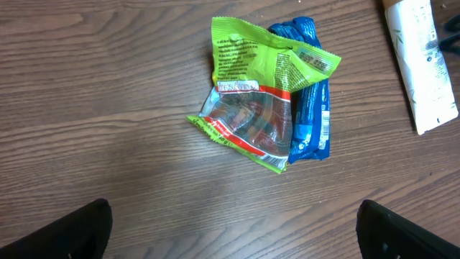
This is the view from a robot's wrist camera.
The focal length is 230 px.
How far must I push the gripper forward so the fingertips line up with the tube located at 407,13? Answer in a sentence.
The forward offset of the tube located at 407,13 from the gripper's fingertips along the tool axis is 28.6cm.
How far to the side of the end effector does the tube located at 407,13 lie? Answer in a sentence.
The horizontal offset in the image from the tool tip to the tube located at 407,13 is 24.3cm to the right.
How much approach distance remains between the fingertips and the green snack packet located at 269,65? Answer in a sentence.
Ignoring sideways offset, the green snack packet located at 269,65 is ahead of the fingertips along the tool axis by 18.1cm.
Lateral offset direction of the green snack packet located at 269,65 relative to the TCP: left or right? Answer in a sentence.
From the hand's current position, the green snack packet located at 269,65 is to the right.
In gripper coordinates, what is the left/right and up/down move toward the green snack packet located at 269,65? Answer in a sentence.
It's 4.0cm to the right and 2.6cm up in the gripper's frame.
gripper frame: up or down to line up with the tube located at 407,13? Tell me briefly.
You'd move up.
